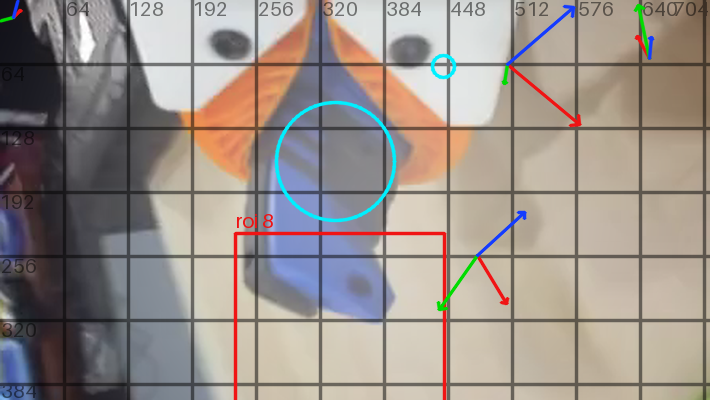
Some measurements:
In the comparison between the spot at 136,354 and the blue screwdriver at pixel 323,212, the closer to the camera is the blue screwdriver at pixel 323,212.
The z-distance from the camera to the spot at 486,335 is 26.9 cm.
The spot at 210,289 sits 44.8 cm from the camera.
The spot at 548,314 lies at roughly 24.6 cm from the camera.
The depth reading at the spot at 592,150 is 22.9 cm.
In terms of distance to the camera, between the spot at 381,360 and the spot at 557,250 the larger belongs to the spot at 381,360.
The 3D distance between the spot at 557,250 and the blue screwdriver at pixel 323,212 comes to 12.3 cm.
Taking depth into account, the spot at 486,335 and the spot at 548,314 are 3.4 cm apart.
